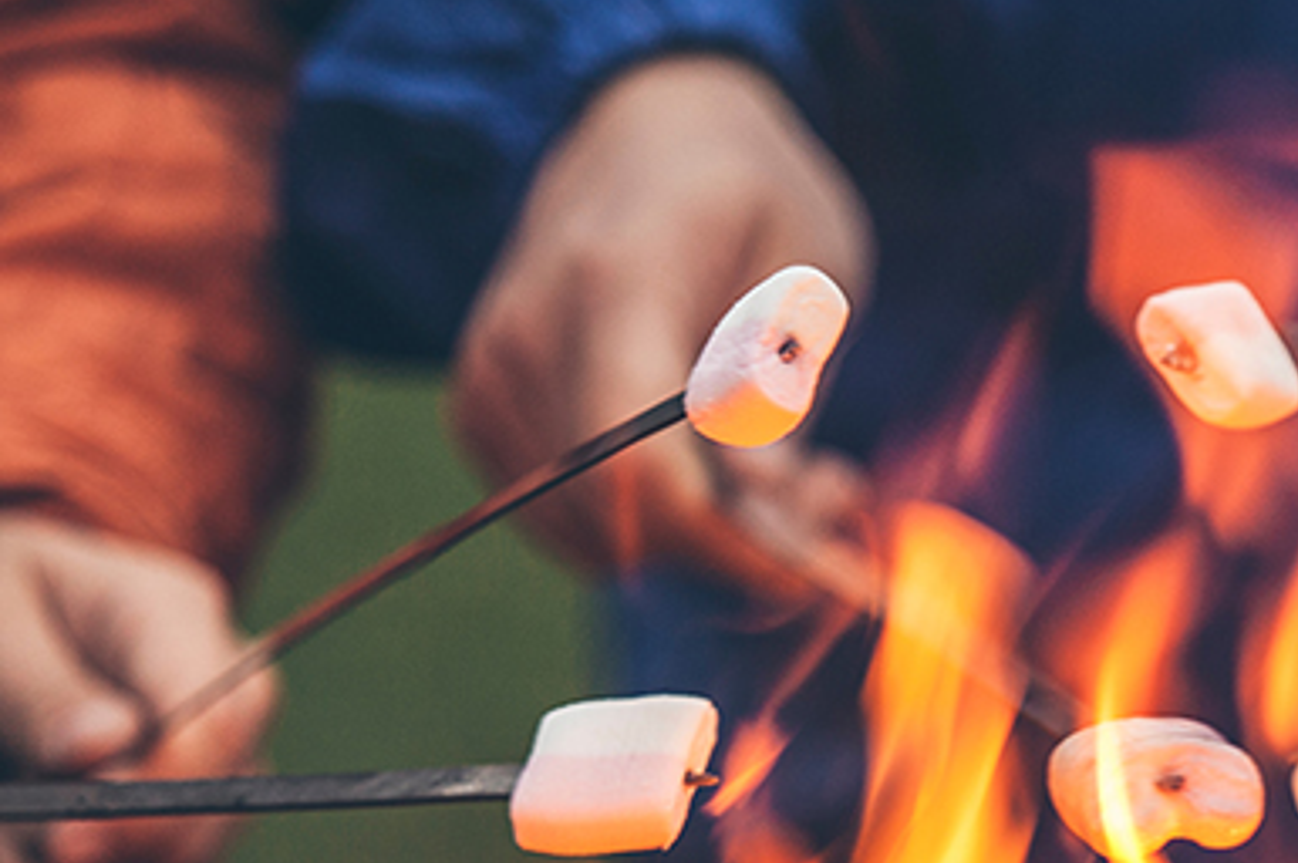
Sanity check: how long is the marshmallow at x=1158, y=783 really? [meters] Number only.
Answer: 0.033
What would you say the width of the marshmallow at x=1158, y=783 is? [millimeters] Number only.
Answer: 21
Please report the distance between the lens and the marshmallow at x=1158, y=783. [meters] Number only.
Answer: 0.428
